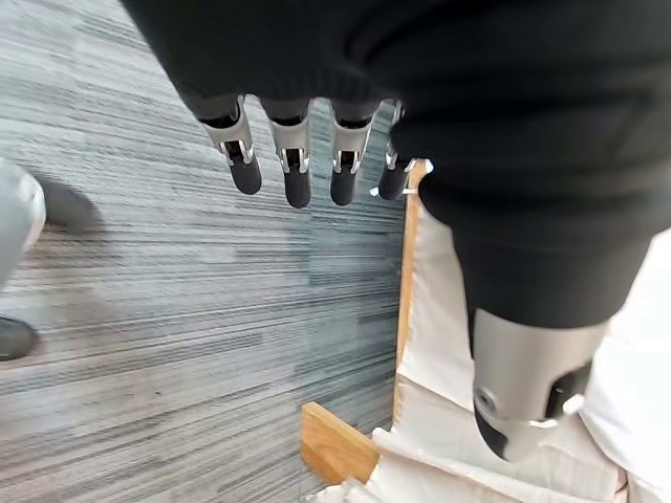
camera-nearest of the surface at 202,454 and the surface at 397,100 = surface at 397,100
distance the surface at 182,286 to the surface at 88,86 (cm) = 32.5
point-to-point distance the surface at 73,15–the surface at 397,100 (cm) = 64.1
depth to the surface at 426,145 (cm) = 6.1
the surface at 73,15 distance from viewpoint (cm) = 45.5
